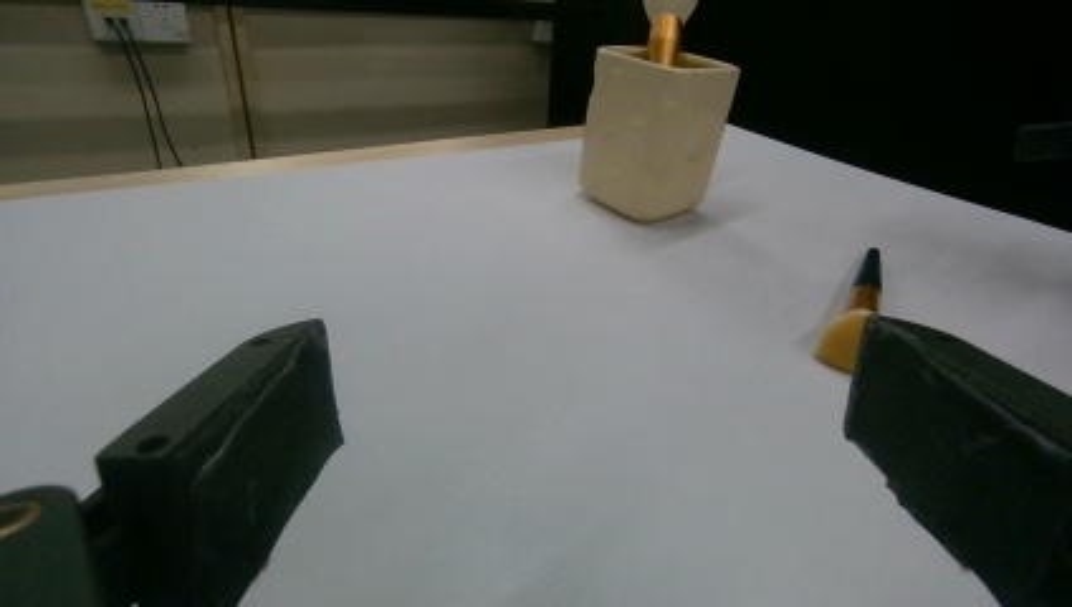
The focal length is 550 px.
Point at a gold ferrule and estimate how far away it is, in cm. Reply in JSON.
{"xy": [663, 39], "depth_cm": 37.2}
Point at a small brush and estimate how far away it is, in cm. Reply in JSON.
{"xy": [838, 342], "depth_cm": 27.5}
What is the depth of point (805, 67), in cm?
87.8
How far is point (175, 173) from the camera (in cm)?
44.5
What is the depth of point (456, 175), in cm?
44.6
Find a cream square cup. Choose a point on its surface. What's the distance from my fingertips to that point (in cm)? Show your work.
Where the fingertips would meet: pixel (583, 340), depth: about 11.4 cm
Cream square cup: pixel (656, 104), depth: about 35.6 cm
Forward = object depth - fingertip depth = 35.6 - 11.4 = 24.2 cm
Right of the fingertips: about 6.8 cm
Down from the fingertips: about -13.7 cm
Straight-line distance = sqrt(forward^2 + right^2 + down^2) = sqrt(24.2^2 + 6.8^2 + (-13.7)^2) = 28.6 cm
